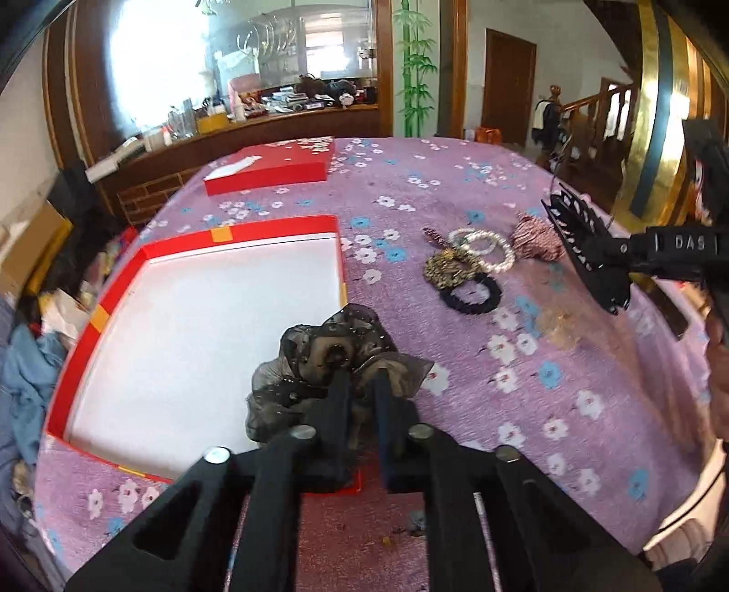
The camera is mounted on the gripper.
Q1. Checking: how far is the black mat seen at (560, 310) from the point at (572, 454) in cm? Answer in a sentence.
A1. I don't see any black mat in this image.

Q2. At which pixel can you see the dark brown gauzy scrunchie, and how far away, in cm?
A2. (328, 360), 12.8cm

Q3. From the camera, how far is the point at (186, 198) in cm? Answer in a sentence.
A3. The depth at the point at (186, 198) is 45.4cm.

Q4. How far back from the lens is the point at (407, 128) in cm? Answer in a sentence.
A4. The estimated depth of the point at (407, 128) from the camera is 91.9cm.

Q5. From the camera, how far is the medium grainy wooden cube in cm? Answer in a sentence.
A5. I don't see the medium grainy wooden cube anywhere in the frame.

